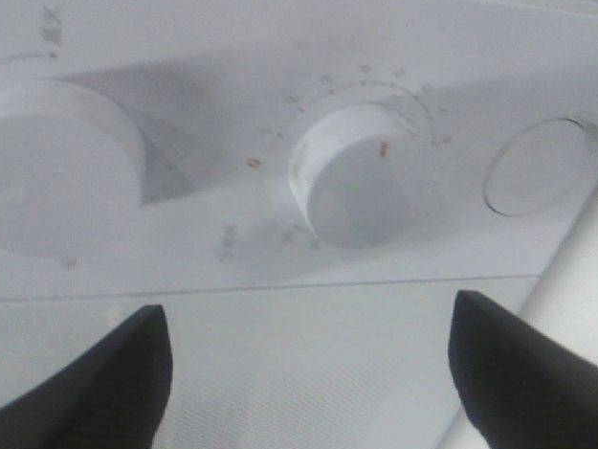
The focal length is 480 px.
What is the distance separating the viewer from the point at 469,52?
120 mm

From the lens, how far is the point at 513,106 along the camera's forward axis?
0.435ft

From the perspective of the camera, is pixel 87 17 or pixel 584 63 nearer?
pixel 87 17

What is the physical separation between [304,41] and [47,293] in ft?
0.324

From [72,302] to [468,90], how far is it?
0.412 ft

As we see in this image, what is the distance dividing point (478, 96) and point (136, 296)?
0.371ft

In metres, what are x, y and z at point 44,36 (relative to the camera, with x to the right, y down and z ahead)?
(-0.052, -0.038, 0.097)

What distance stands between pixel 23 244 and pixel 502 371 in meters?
0.105

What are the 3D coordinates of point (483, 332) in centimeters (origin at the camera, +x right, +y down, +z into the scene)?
(3.9, 2.3, 10.4)

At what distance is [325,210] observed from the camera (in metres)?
0.121

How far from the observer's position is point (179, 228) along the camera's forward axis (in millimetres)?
133

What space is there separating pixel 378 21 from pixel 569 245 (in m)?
0.133

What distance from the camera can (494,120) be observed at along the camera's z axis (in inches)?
5.27

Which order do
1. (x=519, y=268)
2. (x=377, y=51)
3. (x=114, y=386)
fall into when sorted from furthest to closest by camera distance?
(x=519, y=268) → (x=377, y=51) → (x=114, y=386)

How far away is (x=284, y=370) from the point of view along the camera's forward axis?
184mm

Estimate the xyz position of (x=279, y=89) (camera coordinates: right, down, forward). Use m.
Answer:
(-0.005, -0.033, 0.115)

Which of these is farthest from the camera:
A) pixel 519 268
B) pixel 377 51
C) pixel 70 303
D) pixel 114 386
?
pixel 519 268

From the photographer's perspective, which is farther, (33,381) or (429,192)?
(33,381)

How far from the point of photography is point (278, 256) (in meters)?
0.147

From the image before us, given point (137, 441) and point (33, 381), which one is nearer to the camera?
point (137, 441)

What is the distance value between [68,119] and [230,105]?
0.036m

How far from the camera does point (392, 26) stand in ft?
0.367

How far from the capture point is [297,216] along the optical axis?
0.456 feet
